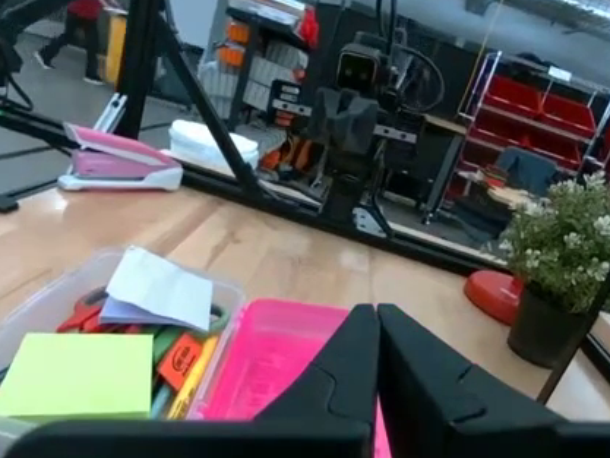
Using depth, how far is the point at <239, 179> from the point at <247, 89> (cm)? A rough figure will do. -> 217 centimetres.
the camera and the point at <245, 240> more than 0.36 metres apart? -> Yes.
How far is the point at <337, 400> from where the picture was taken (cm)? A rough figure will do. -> 6 centimetres.
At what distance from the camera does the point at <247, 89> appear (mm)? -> 2788 millimetres.
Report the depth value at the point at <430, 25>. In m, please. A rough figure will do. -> 4.32 metres.
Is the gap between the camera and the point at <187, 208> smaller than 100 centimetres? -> Yes.
